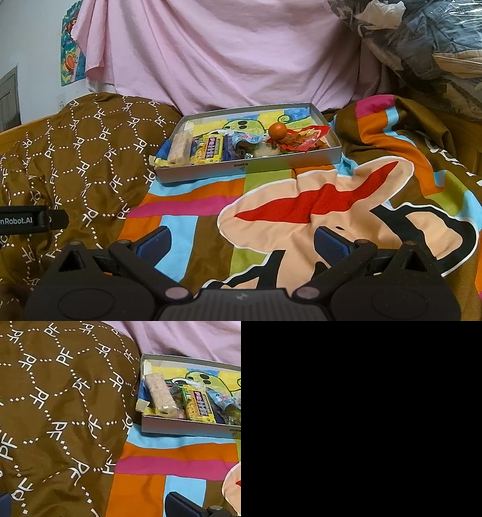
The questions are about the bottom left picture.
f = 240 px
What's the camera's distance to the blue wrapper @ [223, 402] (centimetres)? Close to 42.9 centimetres.
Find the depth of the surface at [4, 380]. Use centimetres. The surface at [4, 380] sits about 33.5 centimetres away.
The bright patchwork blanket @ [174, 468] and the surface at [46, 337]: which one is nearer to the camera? The bright patchwork blanket @ [174, 468] sits closer.
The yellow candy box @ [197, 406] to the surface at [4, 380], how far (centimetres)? Best guess: 32.9 centimetres.
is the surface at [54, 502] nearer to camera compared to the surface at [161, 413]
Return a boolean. true
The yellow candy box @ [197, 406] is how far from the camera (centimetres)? I'd estimate 41.2 centimetres.
